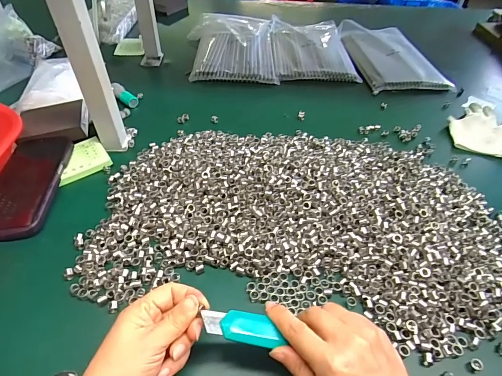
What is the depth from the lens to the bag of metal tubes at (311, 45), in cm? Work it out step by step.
Edge pixels: (274, 65), (354, 66)
Real size parallel to the image plane ≈ 19.7 cm
Size in pixels = √((354 - 274)² + (66 - 65)²) = 80 px
Focal length ≈ 330 px
Distance = focal length · real size / size in pixels = 330 · 19.7 / 80 = 81.3 cm
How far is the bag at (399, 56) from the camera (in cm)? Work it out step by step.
Edge pixels: (338, 26), (454, 87)
Real size parallel to the image plane ≈ 32.0 cm
Size in pixels = √((454 - 338)² + (87 - 26)²) = 131 px
Distance = focal length · real size / size in pixels = 330 · 32.0 / 131 = 80.6 cm
